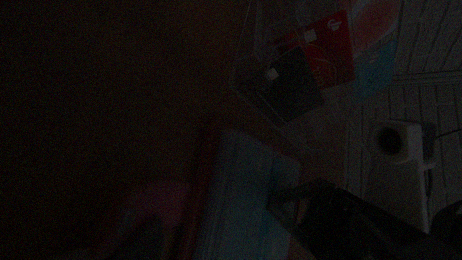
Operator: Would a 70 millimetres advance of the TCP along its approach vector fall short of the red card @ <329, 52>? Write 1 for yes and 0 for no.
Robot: 1
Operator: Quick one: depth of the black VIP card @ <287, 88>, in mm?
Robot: Approx. 163 millimetres.
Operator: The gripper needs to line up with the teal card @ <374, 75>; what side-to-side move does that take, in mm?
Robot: 153 millimetres to the right.
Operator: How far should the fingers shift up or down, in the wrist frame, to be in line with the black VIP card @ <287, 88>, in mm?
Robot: 33 millimetres up.
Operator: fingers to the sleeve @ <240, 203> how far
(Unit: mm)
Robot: Approx. 37 millimetres.
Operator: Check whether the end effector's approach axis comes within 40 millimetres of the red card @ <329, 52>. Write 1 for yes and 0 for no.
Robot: 0
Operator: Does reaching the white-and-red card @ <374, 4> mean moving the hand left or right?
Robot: Right.
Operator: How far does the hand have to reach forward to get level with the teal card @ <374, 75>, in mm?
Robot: Approx. 177 millimetres.
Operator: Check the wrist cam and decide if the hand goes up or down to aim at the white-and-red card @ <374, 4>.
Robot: Up.
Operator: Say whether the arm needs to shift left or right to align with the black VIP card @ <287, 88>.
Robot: Right.
